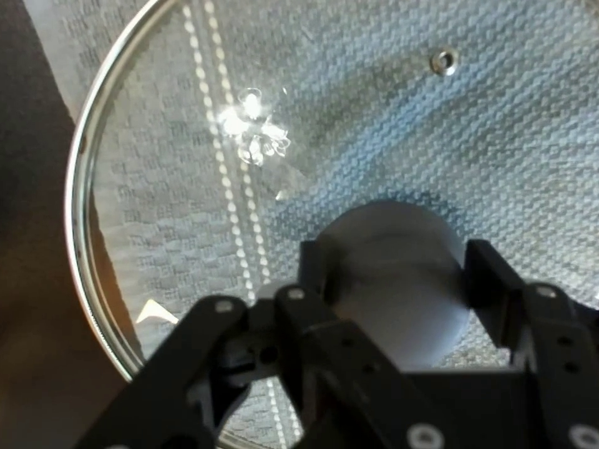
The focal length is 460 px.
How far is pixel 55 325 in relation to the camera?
8.75 inches

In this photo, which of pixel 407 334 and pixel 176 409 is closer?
pixel 176 409

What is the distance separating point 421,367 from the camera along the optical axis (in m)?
0.158

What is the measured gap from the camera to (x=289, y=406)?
0.753 ft

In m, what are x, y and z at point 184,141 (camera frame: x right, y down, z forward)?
(-0.046, -0.033, 0.184)

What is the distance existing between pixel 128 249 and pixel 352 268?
102mm

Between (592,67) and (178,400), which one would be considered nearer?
(178,400)

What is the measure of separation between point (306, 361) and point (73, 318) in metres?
0.161

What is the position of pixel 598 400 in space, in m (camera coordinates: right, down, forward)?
(0.050, 0.030, 0.076)

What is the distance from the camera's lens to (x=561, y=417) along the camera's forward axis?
0.237 feet

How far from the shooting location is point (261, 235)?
19.8cm

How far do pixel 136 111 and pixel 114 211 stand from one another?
0.043 metres

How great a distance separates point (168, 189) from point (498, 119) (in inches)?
5.39

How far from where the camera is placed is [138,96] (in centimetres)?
17.8

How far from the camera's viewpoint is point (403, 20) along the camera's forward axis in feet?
0.554

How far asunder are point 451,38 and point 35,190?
0.591 feet

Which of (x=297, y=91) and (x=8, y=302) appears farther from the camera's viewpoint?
(x=8, y=302)

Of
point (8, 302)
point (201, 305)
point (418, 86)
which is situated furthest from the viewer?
point (8, 302)

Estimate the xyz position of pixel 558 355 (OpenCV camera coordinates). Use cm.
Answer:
(5.2, 2.6, 9.0)

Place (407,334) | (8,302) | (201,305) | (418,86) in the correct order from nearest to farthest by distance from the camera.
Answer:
(201,305) → (407,334) → (418,86) → (8,302)

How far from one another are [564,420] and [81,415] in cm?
24.0

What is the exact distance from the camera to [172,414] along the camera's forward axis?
8.3cm

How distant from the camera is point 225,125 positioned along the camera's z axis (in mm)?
182
